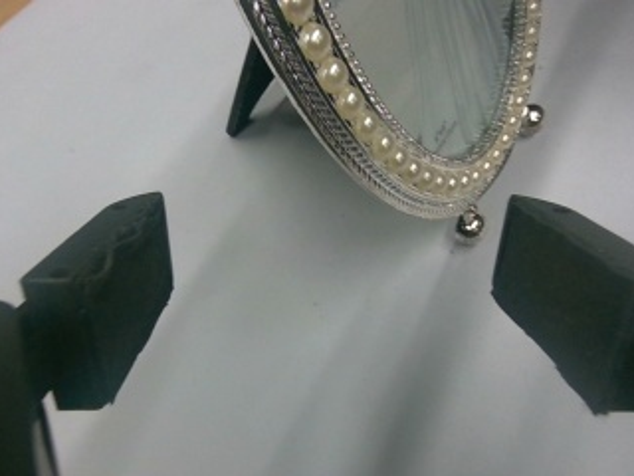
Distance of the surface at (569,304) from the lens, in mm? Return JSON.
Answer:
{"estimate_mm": 78}
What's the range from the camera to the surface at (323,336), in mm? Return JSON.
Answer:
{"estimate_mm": 151}
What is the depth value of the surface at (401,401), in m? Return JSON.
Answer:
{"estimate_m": 0.137}
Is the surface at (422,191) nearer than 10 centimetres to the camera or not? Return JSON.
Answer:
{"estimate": false}
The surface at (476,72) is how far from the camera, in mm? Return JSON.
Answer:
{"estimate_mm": 143}
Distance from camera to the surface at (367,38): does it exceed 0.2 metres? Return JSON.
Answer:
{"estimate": false}
